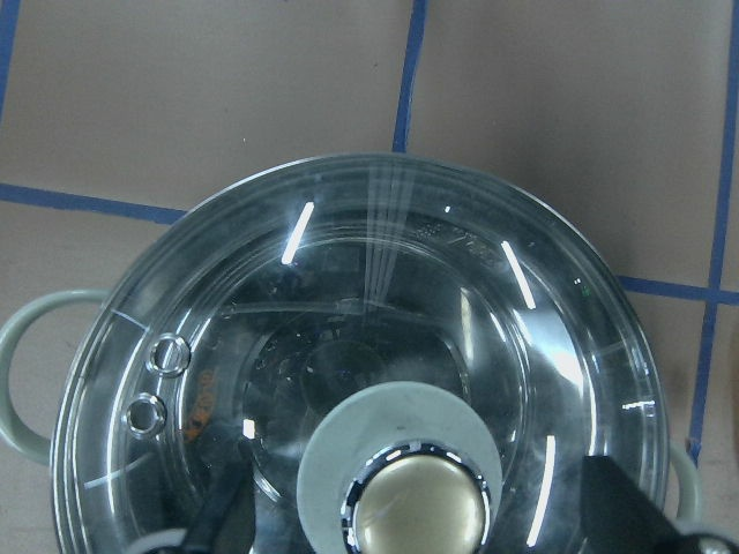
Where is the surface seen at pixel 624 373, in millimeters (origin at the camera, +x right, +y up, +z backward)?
(111, -42, -236)

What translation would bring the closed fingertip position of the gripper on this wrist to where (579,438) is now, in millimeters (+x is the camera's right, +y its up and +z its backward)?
(81, -14, -82)

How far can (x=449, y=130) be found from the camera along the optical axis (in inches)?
14.08

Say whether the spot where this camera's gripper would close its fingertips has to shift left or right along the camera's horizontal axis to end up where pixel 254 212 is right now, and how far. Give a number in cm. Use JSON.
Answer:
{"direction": "left", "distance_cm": 6.3}

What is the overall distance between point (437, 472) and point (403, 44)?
29.0cm

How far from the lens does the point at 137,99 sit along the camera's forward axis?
33.1 centimetres

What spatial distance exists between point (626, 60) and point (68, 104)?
370 mm

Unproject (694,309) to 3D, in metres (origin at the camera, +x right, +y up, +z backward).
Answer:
(0.229, -0.022, -0.380)

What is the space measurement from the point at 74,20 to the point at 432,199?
25.9cm

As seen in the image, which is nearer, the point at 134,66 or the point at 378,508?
the point at 378,508

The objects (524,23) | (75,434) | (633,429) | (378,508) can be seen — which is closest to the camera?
(378,508)

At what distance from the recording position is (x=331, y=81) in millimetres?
348

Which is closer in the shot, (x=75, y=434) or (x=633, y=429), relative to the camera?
(x=75, y=434)

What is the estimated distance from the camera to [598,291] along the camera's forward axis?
23.3 centimetres

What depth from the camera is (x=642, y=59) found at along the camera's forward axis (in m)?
0.378

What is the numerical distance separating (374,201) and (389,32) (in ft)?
0.564

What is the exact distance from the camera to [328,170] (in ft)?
0.763

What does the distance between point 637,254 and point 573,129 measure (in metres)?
0.098

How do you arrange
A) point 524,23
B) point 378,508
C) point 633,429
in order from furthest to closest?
point 524,23 > point 633,429 > point 378,508

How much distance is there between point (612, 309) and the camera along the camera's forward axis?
234mm

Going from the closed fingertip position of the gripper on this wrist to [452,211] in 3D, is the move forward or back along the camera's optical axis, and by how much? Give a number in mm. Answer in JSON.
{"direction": "forward", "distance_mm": 76}

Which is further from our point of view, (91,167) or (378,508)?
(91,167)

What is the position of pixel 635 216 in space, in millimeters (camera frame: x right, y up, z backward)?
(184, 44, -374)

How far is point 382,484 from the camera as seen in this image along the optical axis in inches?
6.19

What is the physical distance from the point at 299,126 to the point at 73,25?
14.9 centimetres

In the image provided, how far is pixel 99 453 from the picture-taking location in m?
0.216

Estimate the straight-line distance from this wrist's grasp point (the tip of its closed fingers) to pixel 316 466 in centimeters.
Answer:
3.6
